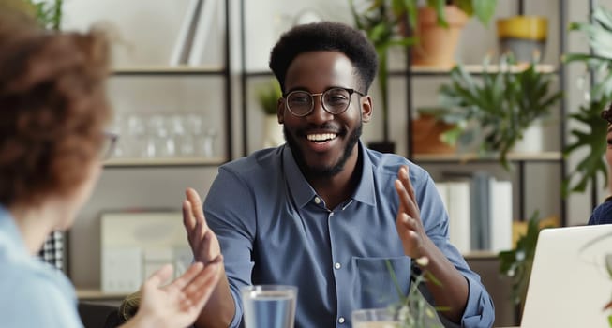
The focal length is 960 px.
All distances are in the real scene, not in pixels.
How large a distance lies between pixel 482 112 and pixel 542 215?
751 millimetres

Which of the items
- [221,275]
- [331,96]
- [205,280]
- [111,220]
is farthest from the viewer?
[111,220]

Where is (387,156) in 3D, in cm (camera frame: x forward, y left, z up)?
(227, -19, 2)

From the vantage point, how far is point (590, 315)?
1.58 metres

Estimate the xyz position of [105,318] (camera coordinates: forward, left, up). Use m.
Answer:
(1.91, 0.40, -0.31)

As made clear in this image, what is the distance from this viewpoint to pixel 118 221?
4.15 meters

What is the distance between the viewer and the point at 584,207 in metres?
4.32

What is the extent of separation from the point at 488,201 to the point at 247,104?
116 centimetres

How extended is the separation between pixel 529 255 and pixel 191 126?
150 cm

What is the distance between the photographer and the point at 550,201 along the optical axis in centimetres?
458

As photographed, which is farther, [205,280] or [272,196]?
[272,196]

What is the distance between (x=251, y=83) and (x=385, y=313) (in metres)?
3.16

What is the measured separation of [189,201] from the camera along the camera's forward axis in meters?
1.55

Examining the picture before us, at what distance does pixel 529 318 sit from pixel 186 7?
3.06 m

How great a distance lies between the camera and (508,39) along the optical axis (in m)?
4.32

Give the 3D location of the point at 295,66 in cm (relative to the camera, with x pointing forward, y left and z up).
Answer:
(210, 2, 21)

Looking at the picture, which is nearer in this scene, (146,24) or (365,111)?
(365,111)

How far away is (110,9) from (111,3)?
31 mm

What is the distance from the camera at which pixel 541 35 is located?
4.34m

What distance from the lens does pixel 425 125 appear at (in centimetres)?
424

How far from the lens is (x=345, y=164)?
2127 millimetres

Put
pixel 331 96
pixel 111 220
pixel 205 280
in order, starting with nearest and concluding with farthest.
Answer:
1. pixel 205 280
2. pixel 331 96
3. pixel 111 220
